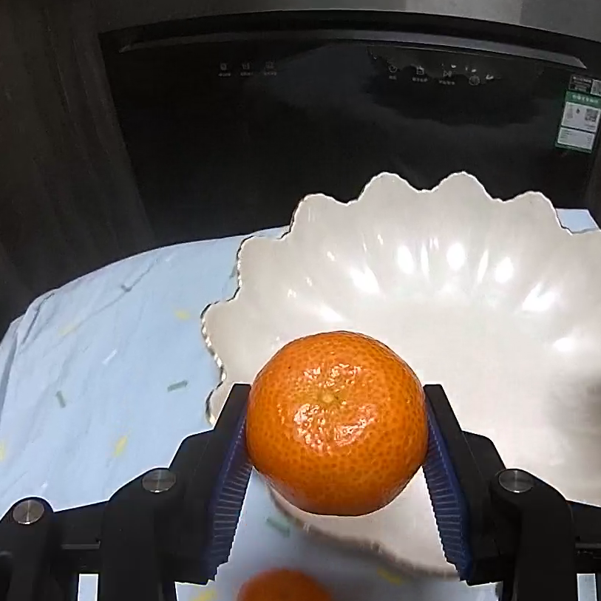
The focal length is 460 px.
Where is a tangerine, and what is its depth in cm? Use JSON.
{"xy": [335, 421], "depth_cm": 8.8}
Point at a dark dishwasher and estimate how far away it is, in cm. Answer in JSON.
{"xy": [357, 95], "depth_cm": 45.3}
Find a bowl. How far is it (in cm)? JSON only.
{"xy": [489, 295], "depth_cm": 33.0}
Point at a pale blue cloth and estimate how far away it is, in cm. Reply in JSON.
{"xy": [98, 370], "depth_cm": 29.4}
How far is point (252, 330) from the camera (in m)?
0.270
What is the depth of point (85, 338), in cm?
31.5
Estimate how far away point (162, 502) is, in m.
0.066
